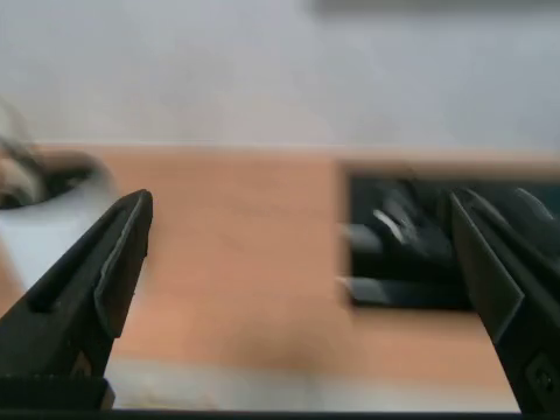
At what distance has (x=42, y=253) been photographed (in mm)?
434

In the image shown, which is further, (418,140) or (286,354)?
(418,140)

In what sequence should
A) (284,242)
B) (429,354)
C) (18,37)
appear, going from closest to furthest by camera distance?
(429,354)
(284,242)
(18,37)

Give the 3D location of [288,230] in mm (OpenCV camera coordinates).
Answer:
(14, 34, 647)

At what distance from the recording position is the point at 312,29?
0.78 metres

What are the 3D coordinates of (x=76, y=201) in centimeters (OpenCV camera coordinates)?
(-23.7, -1.0, 43.6)

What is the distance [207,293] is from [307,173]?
34.9cm

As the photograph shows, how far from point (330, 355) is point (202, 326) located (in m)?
0.17

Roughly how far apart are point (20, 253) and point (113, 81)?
600mm

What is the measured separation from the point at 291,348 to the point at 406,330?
0.15 metres

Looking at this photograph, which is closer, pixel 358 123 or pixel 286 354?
pixel 286 354

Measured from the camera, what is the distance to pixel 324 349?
48.0 cm

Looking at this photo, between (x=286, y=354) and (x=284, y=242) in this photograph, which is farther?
(x=284, y=242)

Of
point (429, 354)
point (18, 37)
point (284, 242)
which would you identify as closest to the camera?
point (429, 354)

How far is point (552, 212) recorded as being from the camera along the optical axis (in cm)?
65.9

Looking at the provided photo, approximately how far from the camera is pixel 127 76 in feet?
2.90

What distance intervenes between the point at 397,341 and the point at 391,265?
0.13m

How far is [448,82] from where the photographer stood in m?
0.75

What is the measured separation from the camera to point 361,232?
640mm

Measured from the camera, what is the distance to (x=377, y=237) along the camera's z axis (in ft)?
2.07

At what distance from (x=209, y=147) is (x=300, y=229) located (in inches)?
13.85

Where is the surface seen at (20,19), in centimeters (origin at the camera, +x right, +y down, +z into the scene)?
(-57.4, -42.2, 81.8)

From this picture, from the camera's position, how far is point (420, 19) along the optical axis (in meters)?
0.76
